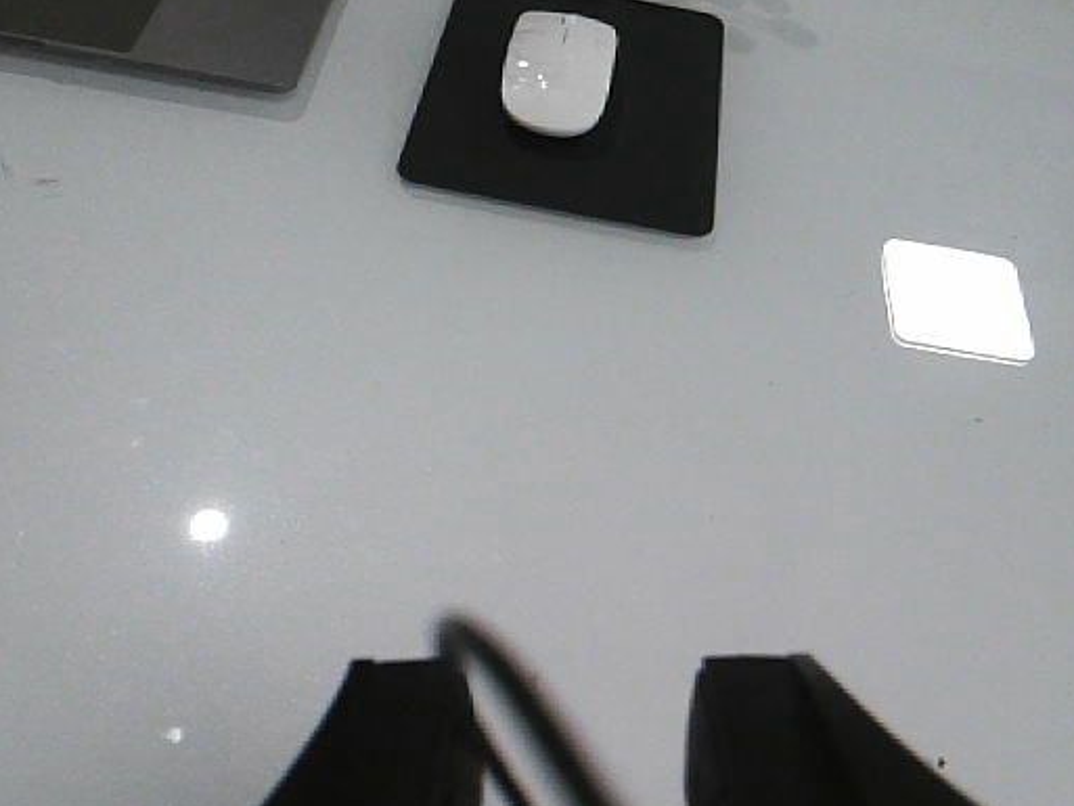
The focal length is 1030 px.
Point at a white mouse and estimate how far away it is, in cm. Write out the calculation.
Pixel: (562, 53)
Edges: (503, 66), (611, 82)
Apparent size = √((611 − 503)² + (82 − 66)²) = 109 px
True size ≈ 5.9 cm
Distance from the camera = focal length × true size / apparent size = 1030 × 5.9 / 109 = 55.8 cm
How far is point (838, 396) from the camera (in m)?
0.478
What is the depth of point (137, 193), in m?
0.490
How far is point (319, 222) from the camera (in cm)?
49.6
